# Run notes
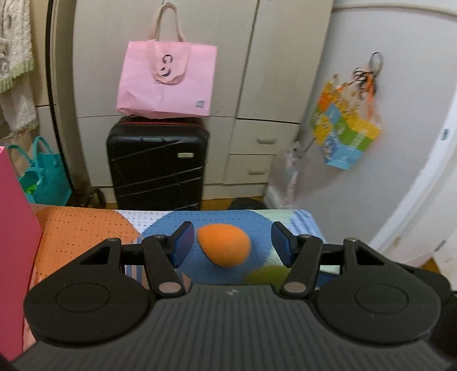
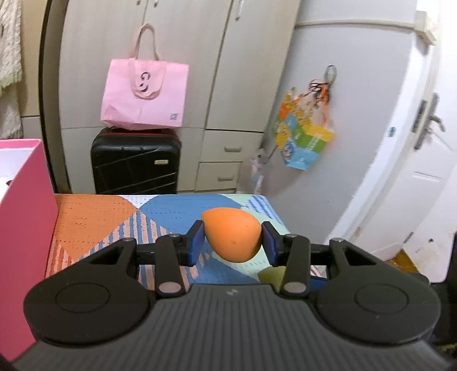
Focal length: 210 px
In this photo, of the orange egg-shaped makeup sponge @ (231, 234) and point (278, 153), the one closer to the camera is the orange egg-shaped makeup sponge @ (231, 234).
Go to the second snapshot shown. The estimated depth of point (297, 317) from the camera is 2 inches.
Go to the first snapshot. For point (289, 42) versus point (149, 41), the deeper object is point (289, 42).
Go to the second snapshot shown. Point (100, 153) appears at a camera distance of 26 inches.
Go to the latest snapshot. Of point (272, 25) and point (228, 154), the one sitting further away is point (228, 154).
